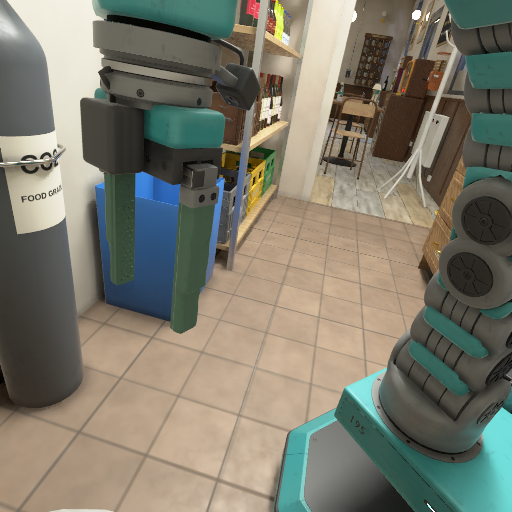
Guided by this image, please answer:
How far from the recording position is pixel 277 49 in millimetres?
1899

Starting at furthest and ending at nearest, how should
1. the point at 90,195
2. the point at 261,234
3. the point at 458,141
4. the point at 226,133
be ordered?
1. the point at 458,141
2. the point at 261,234
3. the point at 226,133
4. the point at 90,195

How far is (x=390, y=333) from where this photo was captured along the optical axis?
152.5 cm

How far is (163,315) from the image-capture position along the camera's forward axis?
4.478 feet

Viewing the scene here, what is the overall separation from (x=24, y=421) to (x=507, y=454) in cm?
110.8

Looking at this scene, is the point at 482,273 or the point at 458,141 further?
the point at 458,141

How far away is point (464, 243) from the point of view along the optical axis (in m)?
0.415

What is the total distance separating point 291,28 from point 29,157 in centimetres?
242.1

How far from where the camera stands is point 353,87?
10096 millimetres

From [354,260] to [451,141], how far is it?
7.814ft

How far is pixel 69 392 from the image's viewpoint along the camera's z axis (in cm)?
101.1

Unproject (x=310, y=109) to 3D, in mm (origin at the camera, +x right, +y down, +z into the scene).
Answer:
(426, -1145, 2692)

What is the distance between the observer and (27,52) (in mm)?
622

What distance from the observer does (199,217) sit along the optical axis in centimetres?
20.7

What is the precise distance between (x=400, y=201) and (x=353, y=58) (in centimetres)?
823.9

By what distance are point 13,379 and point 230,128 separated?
1.199 metres

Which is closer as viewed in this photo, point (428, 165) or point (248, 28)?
point (248, 28)

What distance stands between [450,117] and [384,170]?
104.2 cm

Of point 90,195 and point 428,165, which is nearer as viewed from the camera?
point 90,195

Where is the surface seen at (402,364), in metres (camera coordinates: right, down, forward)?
(0.242, 0.179, 0.568)

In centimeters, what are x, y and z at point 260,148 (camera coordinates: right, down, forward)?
(3.6, -85.5, 274.0)

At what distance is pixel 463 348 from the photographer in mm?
464

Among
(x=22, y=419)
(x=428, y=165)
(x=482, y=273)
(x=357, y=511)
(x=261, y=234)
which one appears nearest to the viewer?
(x=482, y=273)
